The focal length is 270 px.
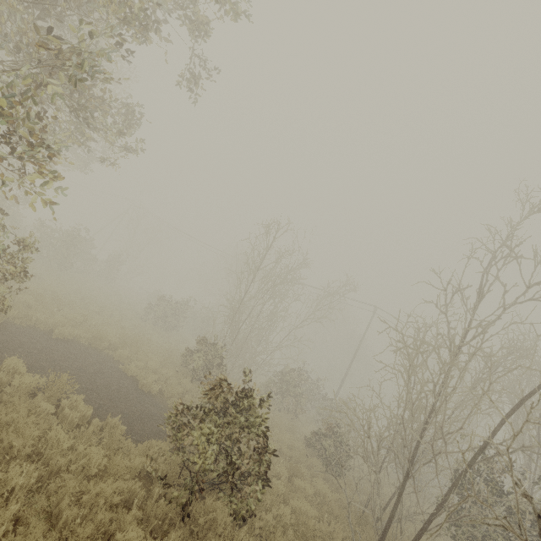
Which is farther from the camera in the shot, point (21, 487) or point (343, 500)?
point (343, 500)

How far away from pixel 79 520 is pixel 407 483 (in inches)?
851

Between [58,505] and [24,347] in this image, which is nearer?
[58,505]

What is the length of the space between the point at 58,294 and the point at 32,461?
11.2 meters

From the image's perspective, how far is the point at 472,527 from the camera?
28.0 ft

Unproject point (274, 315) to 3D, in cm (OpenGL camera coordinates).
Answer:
(26, -307, -1839)

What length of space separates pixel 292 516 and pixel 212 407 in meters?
3.50

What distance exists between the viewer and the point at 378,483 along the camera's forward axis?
7328 mm

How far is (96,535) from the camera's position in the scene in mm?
3766

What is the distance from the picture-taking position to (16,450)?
416 cm

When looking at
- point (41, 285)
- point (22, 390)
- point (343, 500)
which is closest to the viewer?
point (22, 390)

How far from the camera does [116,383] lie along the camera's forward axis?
9.52 metres

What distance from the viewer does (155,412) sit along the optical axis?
908cm

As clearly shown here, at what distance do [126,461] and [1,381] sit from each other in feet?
11.2

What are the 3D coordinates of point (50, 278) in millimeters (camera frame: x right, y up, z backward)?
(-12980, -473, -15945)

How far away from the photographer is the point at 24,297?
35.8ft

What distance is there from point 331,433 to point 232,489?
8613mm

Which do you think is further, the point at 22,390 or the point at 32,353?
the point at 32,353

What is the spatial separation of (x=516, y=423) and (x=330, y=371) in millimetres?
33912

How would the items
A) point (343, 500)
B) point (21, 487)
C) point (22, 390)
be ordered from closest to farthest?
point (21, 487)
point (22, 390)
point (343, 500)

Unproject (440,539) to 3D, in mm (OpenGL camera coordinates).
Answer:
(6986, -11042, -11094)

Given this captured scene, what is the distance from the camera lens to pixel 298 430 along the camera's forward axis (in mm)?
16297
